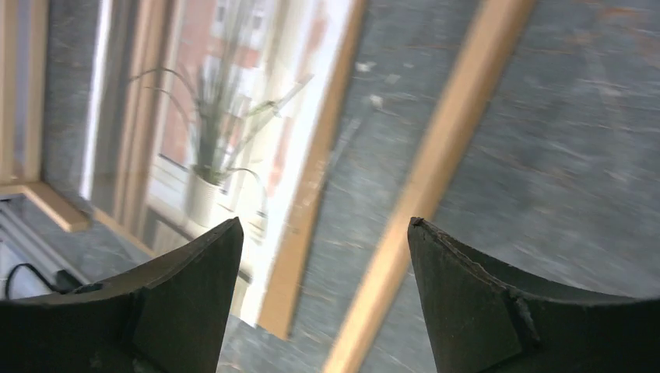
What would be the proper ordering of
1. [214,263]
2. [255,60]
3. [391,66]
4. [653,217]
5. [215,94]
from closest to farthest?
[214,263], [653,217], [391,66], [255,60], [215,94]

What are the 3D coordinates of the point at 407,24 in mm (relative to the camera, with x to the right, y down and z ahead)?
(51, -105, 215)

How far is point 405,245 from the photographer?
0.233m

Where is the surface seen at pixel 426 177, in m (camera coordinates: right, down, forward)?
(0.064, -0.007, 0.221)

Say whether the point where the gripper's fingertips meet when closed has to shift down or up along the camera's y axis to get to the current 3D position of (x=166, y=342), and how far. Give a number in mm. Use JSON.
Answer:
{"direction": "down", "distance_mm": 20}

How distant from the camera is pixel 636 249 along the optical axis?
0.173m

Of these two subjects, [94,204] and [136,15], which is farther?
[94,204]

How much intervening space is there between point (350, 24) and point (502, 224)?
16.5 centimetres

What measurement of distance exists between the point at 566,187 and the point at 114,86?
0.431m

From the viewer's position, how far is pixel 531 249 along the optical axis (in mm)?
196

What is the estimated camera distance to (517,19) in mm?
186

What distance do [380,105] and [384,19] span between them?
5.5 cm

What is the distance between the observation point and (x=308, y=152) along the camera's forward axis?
25.9 cm

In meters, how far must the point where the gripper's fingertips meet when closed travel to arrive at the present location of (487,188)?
0.114

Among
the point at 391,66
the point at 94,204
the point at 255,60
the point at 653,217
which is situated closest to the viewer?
the point at 653,217

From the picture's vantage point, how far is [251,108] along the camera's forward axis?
11.02 inches

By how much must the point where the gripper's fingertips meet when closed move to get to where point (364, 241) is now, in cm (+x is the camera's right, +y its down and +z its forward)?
(2.8, 2.3, 9.8)

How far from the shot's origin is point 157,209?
1.177 feet

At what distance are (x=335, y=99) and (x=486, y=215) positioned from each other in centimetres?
12.9

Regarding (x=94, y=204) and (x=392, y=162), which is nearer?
(x=392, y=162)

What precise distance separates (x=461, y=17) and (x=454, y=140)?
0.239 feet

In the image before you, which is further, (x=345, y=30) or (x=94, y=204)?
(x=94, y=204)

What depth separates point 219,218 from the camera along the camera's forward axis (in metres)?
0.313

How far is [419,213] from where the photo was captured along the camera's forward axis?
226 mm

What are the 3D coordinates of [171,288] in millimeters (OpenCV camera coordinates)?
(-38, 25, 82)

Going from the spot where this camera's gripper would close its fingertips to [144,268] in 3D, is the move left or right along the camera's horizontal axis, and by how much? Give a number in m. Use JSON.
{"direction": "left", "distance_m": 0.048}

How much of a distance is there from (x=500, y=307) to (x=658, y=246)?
163 mm
